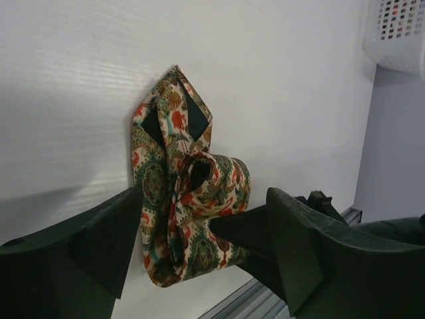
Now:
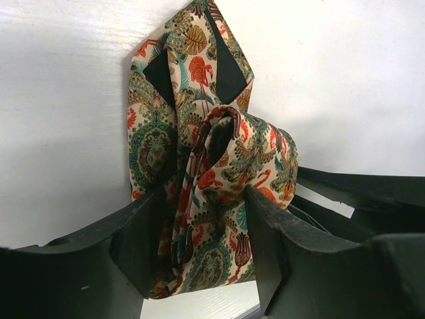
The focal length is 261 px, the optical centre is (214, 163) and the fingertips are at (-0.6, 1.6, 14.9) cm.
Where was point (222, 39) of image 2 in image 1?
[189, 95]
